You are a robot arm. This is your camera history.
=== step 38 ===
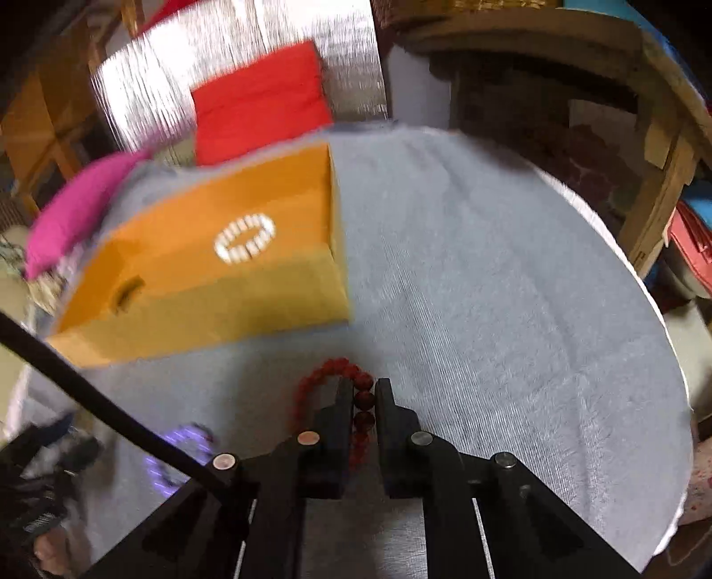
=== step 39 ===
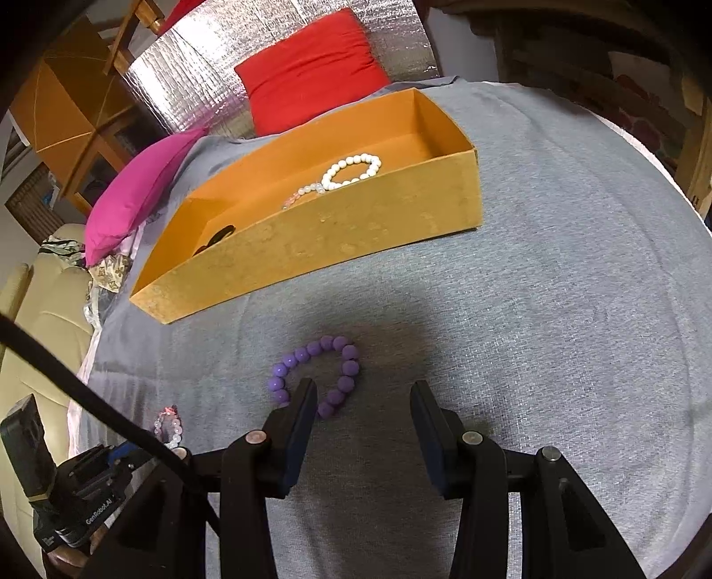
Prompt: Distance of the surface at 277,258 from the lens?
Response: 7.8 in

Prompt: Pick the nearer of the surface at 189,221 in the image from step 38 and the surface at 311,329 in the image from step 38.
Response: the surface at 311,329 in the image from step 38

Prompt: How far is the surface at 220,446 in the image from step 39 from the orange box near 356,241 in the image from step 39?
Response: 7.1 in

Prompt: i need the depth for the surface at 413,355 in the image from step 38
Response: 6.6 in

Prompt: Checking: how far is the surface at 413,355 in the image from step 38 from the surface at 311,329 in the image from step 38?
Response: 2.8 in

